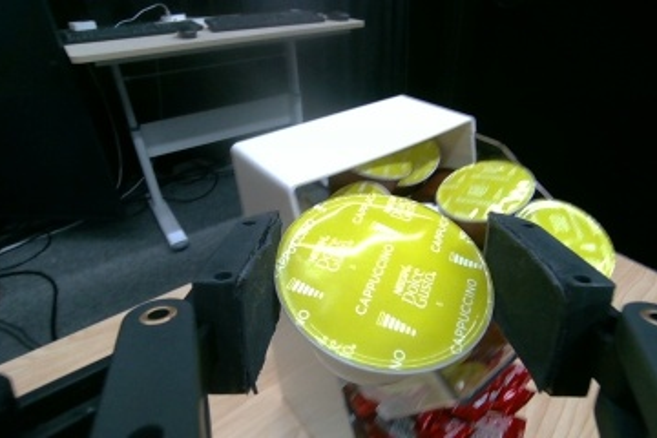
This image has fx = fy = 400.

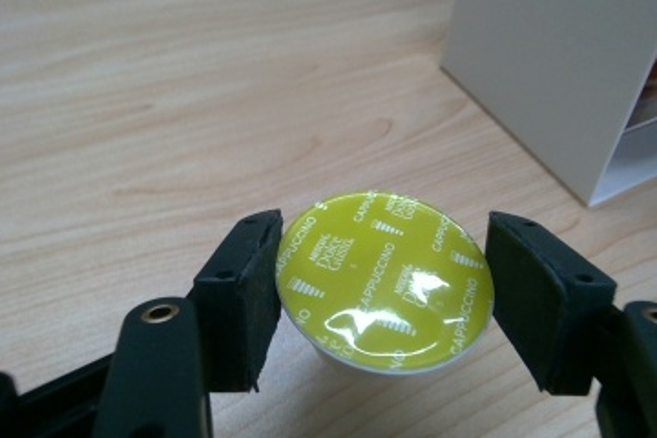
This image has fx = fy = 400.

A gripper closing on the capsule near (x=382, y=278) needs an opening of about 5 centimeters.
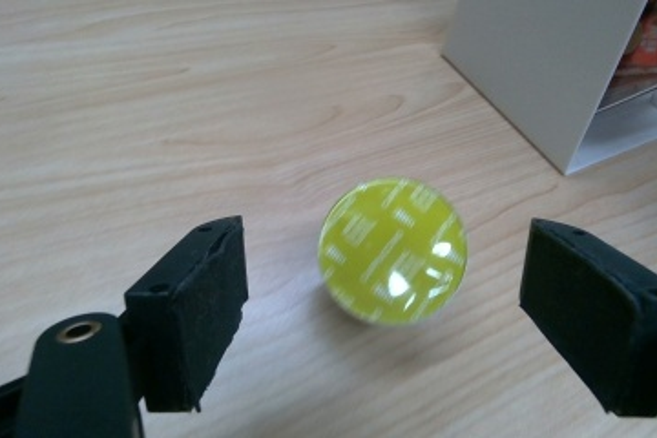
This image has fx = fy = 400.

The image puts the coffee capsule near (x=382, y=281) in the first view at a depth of 9 centimeters.
